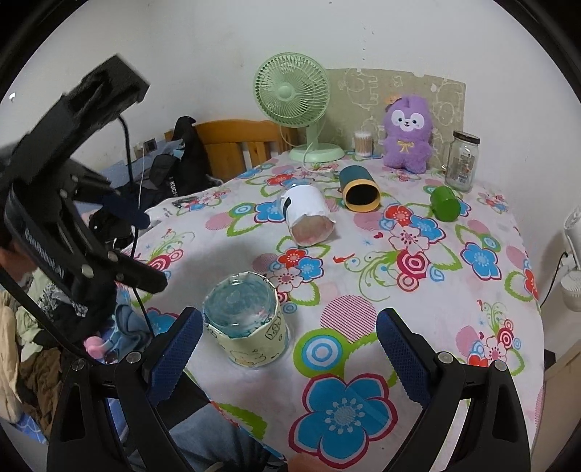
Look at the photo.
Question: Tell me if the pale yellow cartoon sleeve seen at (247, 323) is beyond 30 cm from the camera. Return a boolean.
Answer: false

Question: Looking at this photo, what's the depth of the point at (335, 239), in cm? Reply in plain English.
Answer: Around 32.4 cm.

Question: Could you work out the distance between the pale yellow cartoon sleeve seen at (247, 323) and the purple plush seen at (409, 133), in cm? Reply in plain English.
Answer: Estimated: 57.2 cm.

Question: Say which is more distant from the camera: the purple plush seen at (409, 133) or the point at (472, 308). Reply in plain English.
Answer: That's the purple plush seen at (409, 133).

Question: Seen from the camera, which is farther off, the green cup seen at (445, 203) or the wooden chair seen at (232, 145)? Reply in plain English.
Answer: The wooden chair is the more distant one.

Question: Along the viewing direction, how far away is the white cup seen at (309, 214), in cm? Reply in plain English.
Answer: Around 27.0 cm.

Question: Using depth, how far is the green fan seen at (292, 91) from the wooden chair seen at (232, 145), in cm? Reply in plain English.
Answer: Around 55.4 cm.

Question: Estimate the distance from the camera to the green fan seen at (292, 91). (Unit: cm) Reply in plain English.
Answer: It's about 45.3 cm away.

